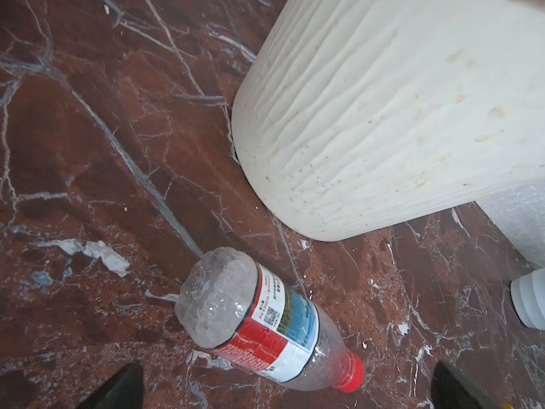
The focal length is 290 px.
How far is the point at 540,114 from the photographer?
13.9cm

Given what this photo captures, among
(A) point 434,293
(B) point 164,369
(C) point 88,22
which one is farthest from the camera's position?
(A) point 434,293

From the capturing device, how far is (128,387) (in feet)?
0.288

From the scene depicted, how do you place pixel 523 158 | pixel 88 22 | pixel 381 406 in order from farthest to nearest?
pixel 381 406 → pixel 88 22 → pixel 523 158

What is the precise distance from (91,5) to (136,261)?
8.64 inches

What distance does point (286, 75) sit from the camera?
0.225 m

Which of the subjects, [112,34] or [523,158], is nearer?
[523,158]

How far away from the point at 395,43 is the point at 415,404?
1.174ft

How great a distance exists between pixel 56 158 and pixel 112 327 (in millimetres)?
117

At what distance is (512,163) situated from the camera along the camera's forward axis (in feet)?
0.551

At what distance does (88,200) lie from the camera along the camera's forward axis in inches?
8.62

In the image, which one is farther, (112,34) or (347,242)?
(347,242)

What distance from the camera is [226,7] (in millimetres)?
377

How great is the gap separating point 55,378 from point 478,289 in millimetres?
597

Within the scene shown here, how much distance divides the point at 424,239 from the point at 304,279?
263 mm

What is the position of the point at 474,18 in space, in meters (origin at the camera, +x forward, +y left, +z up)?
(0.129, -0.091, 0.078)

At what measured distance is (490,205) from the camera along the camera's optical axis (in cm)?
65.4

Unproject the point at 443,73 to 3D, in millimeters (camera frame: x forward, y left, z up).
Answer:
(148, -87, 62)

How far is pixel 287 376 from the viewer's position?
20.3cm

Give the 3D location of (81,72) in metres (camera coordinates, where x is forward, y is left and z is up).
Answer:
(0.248, 0.153, 0.099)

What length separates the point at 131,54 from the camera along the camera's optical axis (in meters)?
0.279

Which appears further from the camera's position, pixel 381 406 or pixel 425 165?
pixel 381 406

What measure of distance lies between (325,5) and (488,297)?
0.563 m
